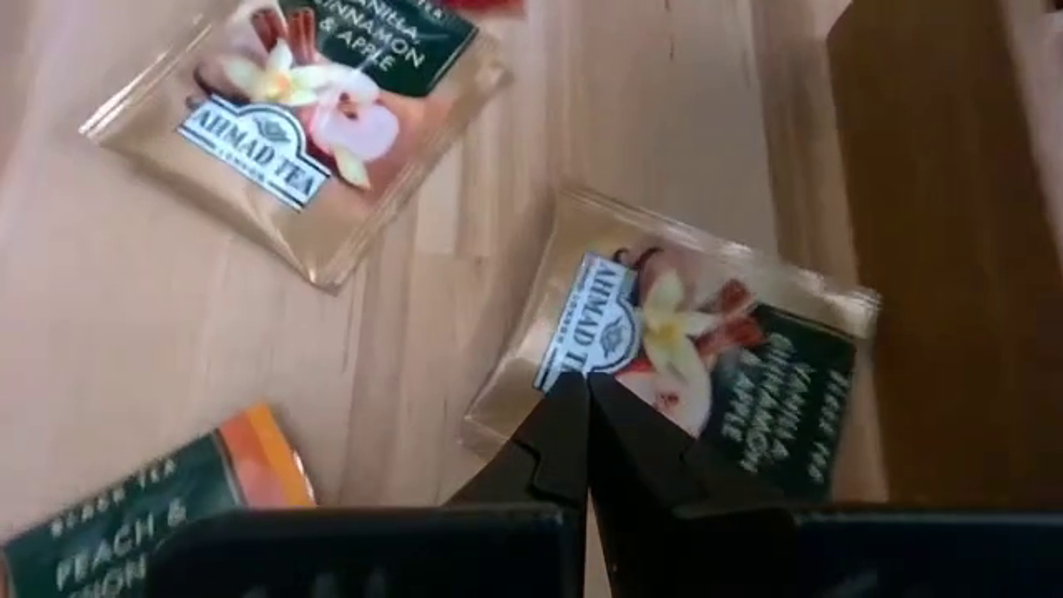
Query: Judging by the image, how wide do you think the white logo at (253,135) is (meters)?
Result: Around 0.017 metres, I'd say.
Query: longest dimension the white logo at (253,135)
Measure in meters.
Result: I make the white logo at (253,135) about 0.032 metres.
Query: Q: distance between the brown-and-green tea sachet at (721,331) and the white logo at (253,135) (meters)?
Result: 0.115 metres or so.
